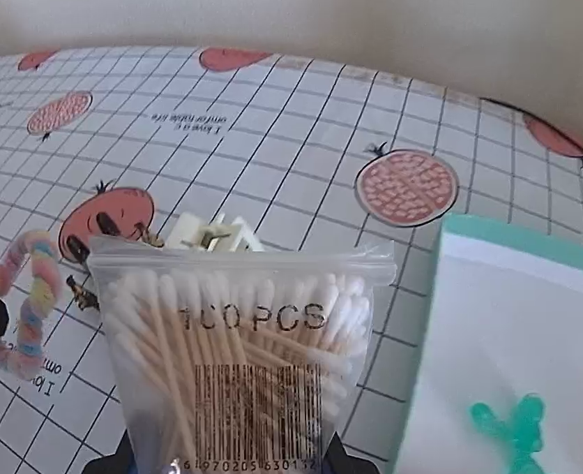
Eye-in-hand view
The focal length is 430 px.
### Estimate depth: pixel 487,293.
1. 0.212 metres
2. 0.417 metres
1

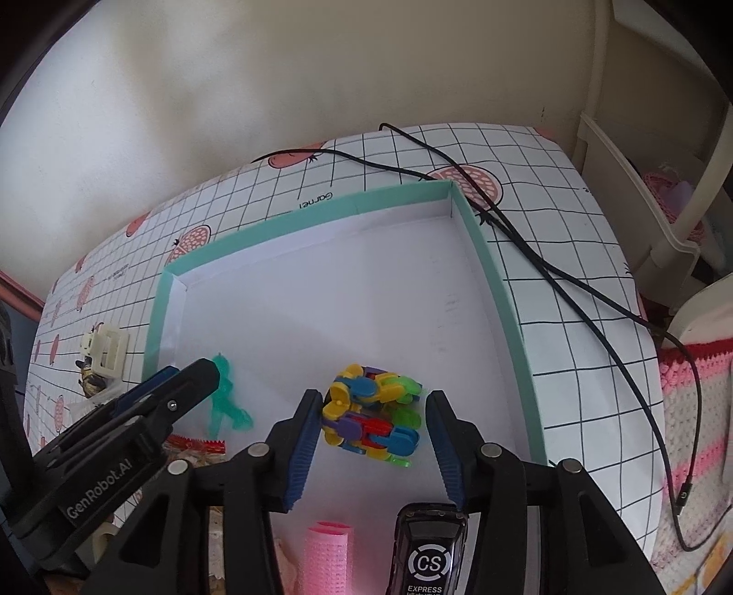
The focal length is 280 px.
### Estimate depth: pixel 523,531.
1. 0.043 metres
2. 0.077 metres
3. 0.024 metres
1

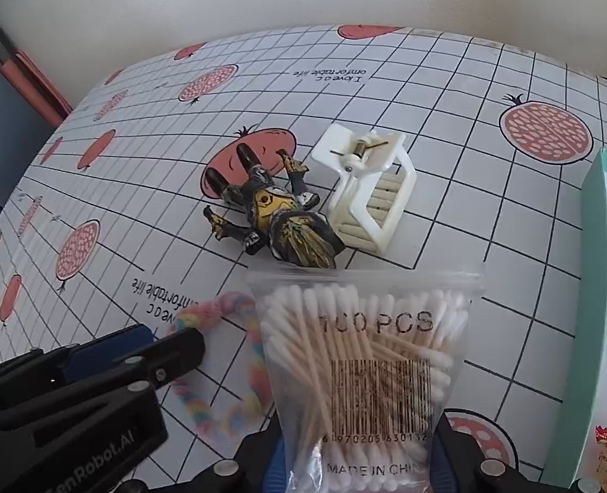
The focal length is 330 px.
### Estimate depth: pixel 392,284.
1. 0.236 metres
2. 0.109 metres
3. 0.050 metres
2

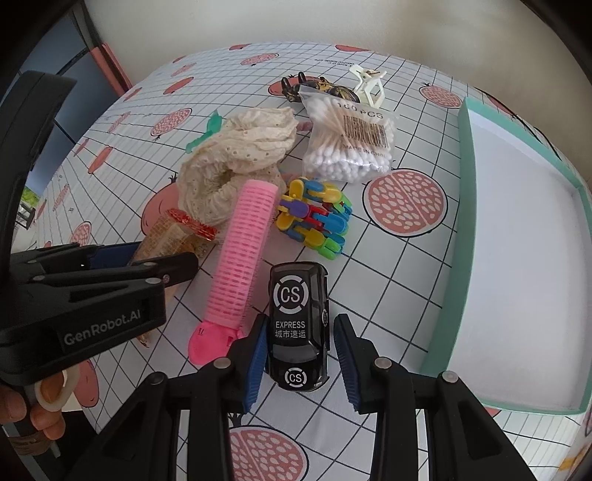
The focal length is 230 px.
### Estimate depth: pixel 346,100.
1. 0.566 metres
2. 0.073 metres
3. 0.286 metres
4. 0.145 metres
4

